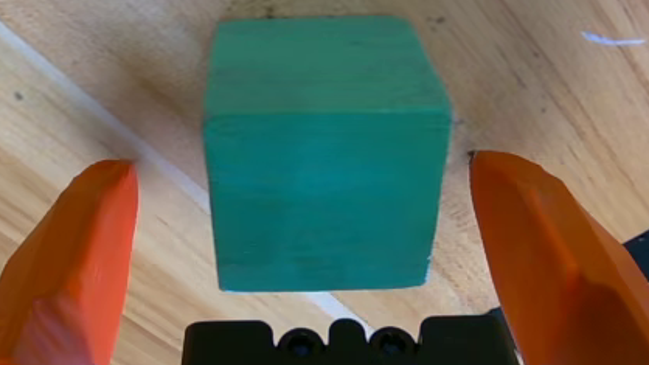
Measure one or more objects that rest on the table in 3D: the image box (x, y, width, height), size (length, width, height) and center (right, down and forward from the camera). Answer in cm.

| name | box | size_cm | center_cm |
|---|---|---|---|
| green wooden block | [203, 16, 249, 276] | [3.9, 3.9, 4.1] | [-0.2, -0.8, 12.3] |

